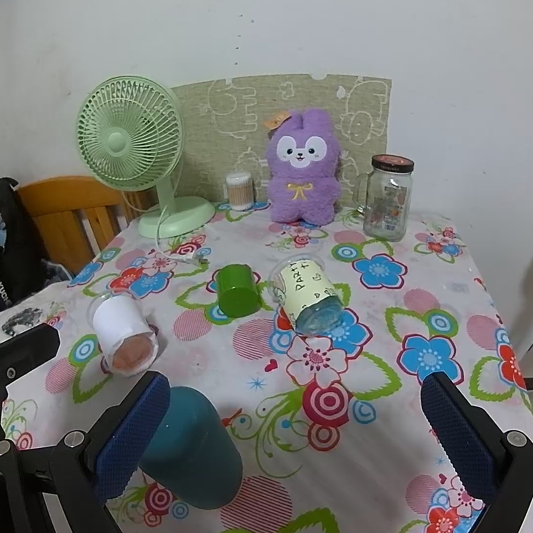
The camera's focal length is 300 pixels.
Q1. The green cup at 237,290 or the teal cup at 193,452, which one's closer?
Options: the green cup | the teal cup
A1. the teal cup

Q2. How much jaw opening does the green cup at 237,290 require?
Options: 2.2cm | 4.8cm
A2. 4.8cm

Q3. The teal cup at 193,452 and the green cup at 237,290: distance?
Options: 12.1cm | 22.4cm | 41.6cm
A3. 22.4cm

